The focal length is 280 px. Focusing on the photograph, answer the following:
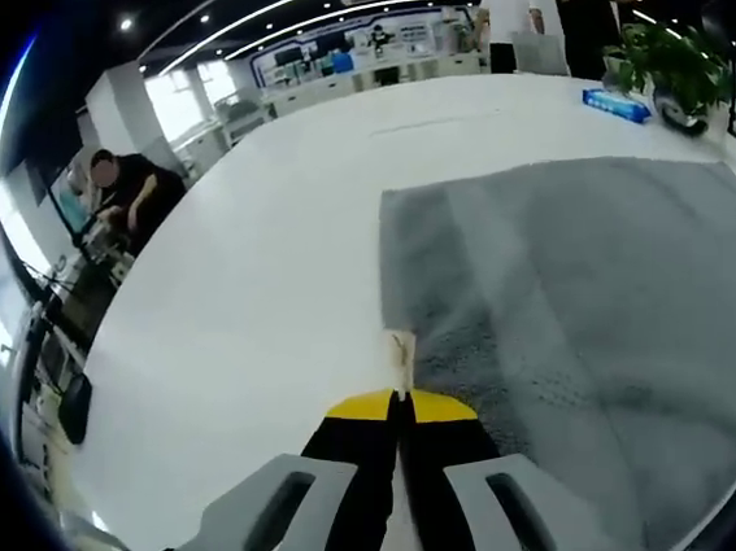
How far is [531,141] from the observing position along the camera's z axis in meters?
0.28

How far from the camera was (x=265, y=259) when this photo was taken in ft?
0.80

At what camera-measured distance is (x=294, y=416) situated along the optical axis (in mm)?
133

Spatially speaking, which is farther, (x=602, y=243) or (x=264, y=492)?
(x=602, y=243)

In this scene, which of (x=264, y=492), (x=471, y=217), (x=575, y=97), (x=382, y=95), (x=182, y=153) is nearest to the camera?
(x=264, y=492)

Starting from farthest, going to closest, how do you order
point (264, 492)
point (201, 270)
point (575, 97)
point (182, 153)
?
1. point (182, 153)
2. point (575, 97)
3. point (201, 270)
4. point (264, 492)

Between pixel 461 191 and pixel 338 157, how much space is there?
0.708ft

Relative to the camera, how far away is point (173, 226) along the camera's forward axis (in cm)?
43.3

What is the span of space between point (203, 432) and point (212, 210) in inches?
14.32

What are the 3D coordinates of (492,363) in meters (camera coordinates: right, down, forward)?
(0.061, 0.044, 0.121)

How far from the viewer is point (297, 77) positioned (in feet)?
13.56

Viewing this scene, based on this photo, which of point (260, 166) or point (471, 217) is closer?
point (471, 217)

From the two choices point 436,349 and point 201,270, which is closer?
point 436,349

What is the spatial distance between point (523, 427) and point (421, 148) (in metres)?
0.33

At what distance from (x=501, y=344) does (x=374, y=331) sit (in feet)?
0.24

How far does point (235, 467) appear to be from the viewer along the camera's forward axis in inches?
4.59

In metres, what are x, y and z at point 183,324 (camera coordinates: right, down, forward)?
(-0.177, 0.046, 0.216)

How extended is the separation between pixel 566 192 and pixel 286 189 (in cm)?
32.6

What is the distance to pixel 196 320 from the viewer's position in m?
0.21

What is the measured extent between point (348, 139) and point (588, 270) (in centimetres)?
41.3

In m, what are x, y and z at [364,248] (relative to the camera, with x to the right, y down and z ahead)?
(-0.003, -0.021, 0.213)

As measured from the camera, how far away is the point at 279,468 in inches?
2.26

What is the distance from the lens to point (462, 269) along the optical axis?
169mm
